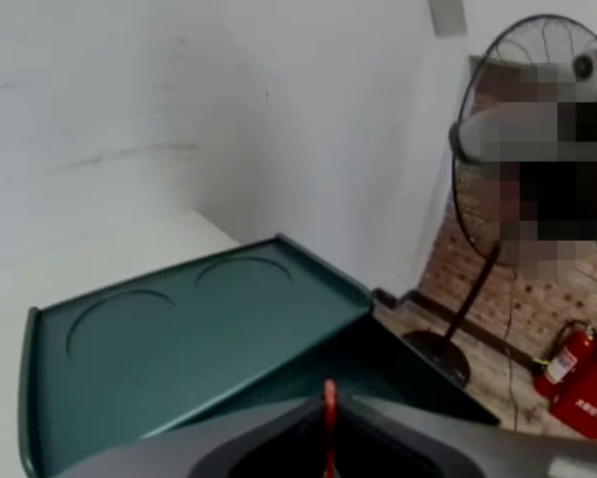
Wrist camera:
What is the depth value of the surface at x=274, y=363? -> approximately 5.6 inches
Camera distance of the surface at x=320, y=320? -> approximately 7.0 inches
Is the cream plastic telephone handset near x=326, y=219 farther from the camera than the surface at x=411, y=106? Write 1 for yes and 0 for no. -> I don't see a cream plastic telephone handset.
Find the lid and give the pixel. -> x=185, y=338
